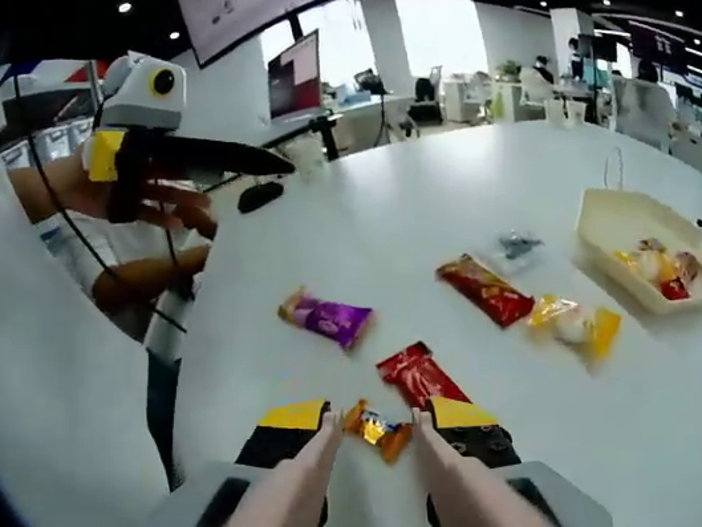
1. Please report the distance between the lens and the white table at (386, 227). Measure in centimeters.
The camera is 33.1 centimeters from the white table at (386, 227).
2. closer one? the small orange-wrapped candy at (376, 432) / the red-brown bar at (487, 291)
The small orange-wrapped candy is closer.
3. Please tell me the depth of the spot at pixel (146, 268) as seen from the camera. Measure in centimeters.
Its depth is about 39.7 centimeters.
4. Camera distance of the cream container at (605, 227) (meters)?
Its depth is about 0.220 meters.
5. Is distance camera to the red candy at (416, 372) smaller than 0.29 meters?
yes
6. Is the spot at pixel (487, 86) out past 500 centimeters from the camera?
no
